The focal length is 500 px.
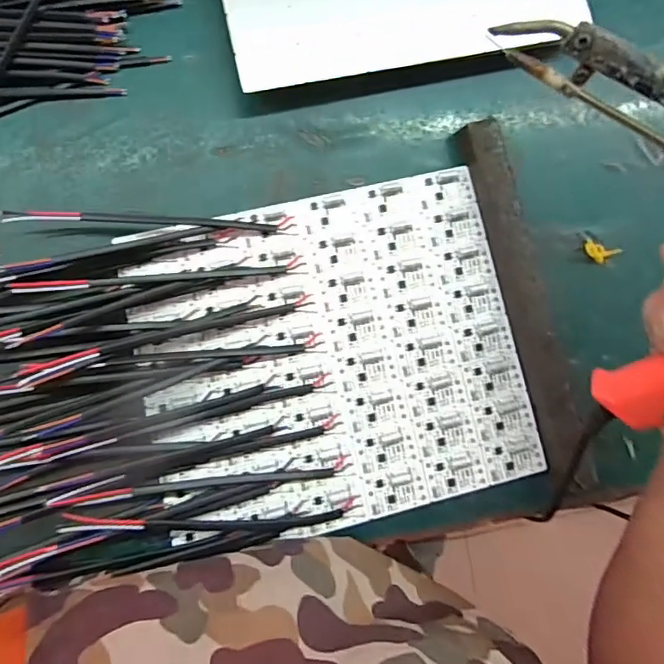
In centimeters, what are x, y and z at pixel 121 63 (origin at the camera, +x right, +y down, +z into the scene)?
(-13.4, -17.3, 27.9)

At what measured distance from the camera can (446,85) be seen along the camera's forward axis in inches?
13.22

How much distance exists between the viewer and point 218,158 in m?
0.299

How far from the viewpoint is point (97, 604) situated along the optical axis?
0.217 m

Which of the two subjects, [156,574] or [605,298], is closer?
[156,574]

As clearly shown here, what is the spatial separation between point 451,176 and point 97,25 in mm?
249

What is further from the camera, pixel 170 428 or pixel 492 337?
pixel 492 337

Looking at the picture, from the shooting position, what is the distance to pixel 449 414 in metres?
0.346

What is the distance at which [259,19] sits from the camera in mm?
279

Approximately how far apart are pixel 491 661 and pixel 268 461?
14.0 centimetres

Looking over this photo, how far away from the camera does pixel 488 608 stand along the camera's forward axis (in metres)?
0.565

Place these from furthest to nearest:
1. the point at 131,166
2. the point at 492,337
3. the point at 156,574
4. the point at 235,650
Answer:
the point at 492,337
the point at 131,166
the point at 156,574
the point at 235,650

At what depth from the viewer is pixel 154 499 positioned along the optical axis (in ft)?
0.995

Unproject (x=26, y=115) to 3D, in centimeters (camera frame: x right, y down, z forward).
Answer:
(-19.2, -13.5, 27.0)

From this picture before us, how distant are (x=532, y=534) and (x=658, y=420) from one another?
385mm

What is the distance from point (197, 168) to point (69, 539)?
0.223m

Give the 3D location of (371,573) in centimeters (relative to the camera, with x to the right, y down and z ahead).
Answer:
(1.8, 13.3, 31.6)

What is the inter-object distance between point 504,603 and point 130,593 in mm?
442

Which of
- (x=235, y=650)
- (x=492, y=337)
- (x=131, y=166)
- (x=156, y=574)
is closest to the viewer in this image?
(x=235, y=650)

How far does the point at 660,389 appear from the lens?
0.901 feet

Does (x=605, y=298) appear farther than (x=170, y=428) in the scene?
Yes

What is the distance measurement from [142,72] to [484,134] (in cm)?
22.5

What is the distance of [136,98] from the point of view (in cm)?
28.6
